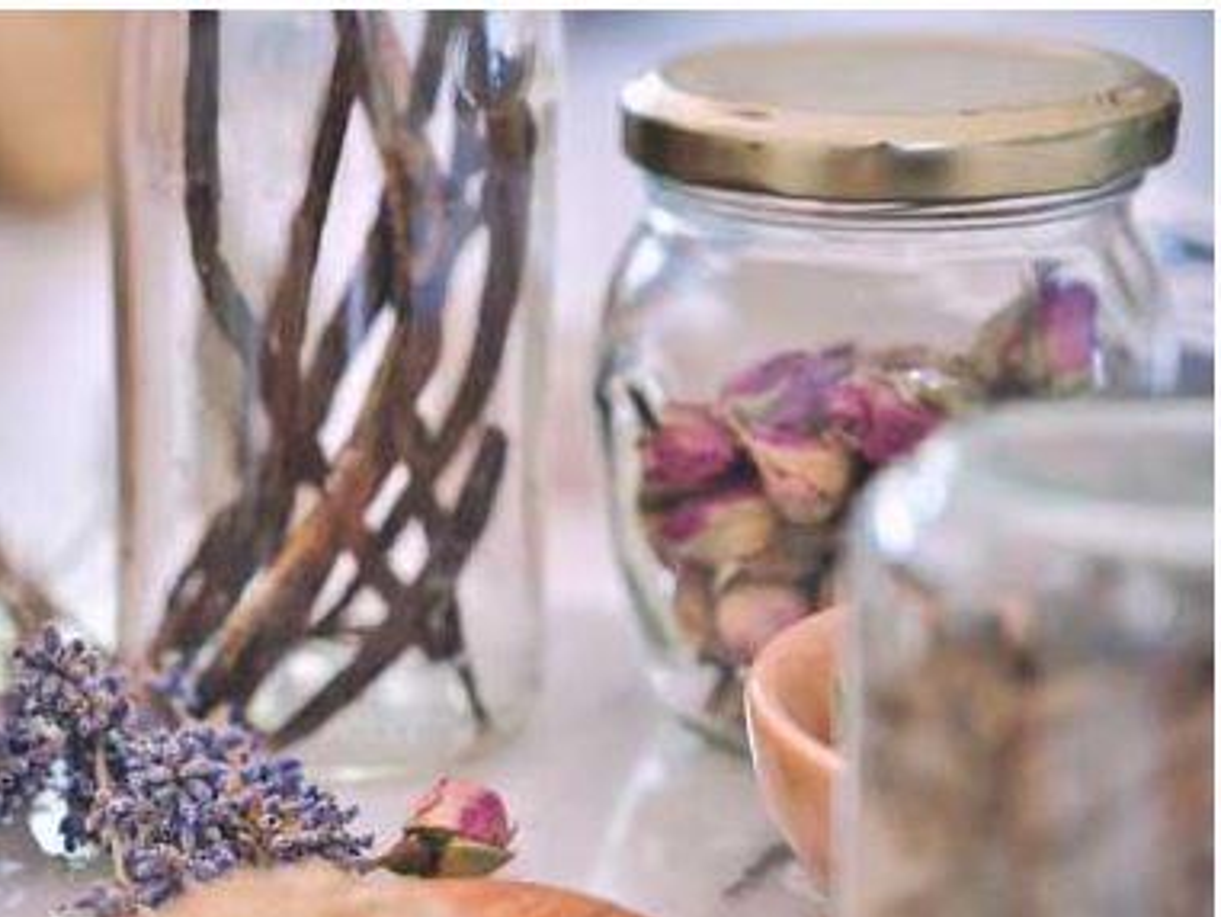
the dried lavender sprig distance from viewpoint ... 57.9 cm
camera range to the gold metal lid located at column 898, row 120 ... 58.7 cm
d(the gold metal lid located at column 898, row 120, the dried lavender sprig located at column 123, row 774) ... 11.6 cm
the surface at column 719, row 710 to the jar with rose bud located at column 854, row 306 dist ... 5.2 cm
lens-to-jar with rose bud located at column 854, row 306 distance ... 61.5 cm
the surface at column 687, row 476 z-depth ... 61.5 cm
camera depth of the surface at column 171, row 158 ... 62.6 cm
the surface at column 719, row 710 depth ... 62.8 cm
